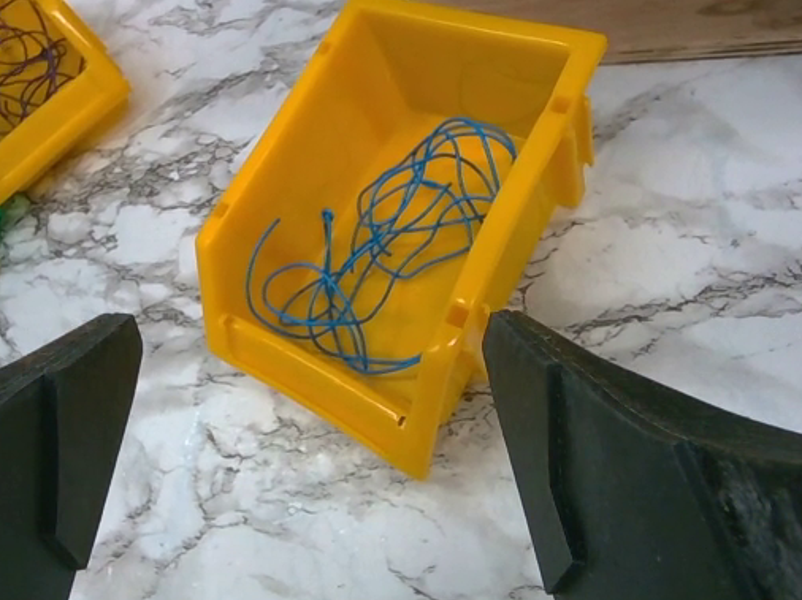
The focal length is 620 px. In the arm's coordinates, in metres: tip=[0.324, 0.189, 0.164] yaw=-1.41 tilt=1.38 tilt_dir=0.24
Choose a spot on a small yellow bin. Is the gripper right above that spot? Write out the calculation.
Small yellow bin: at (400, 65)
Where the gripper would land: (413, 414)
Offset right in the picture: about 0.004 m
Offset up in the picture: about 0.170 m
Picture right, in the arm's axes = (cos(yaw), sin(yaw)) = (cos(-1.41), sin(-1.41)) = (0.160, -0.987)
Picture up, in the arm's axes = (-sin(yaw), cos(yaw)) = (0.987, 0.160)
Move = offset right * picture right + offset up * picture up = 0.004 * (0.160, -0.987) + 0.170 * (0.987, 0.160) = (0.168, 0.023) m
Goal = tip + move = (0.324, 0.189) + (0.168, 0.023) = (0.492, 0.212) m
Length of the move = sqrt(0.168^2 + 0.023^2) = 0.170 m
Lined up (within 0.02 m)? 0.170 >= 0.02, so no
